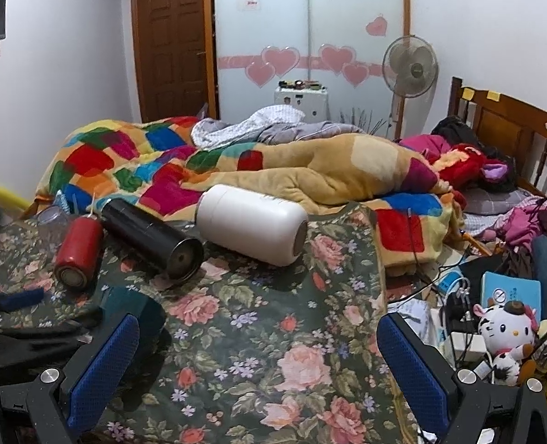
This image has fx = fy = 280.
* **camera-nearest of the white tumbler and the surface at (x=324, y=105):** The white tumbler.
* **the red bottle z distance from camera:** 313 millimetres.
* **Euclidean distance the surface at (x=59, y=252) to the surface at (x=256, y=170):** 604 millimetres.
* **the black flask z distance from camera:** 329 millimetres.
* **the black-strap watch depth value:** No black-strap watch visible.
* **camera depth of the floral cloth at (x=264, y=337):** 285 millimetres.
